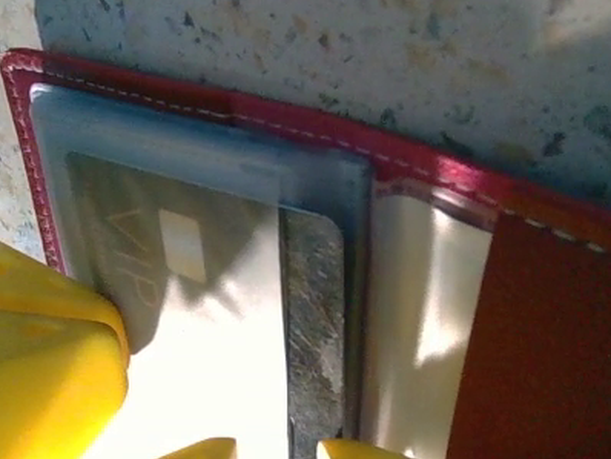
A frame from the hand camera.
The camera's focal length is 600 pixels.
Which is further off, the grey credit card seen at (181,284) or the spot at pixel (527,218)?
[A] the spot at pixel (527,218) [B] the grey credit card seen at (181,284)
[B]
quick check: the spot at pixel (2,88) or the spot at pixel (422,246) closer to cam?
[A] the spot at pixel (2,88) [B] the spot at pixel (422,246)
[B]
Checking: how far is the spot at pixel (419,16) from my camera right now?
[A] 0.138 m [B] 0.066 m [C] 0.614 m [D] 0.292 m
[B]
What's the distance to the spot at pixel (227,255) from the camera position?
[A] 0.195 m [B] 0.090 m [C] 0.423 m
[B]
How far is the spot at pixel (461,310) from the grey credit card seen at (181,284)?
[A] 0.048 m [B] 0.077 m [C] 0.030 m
[A]
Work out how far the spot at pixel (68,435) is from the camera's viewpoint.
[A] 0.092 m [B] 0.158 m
[A]
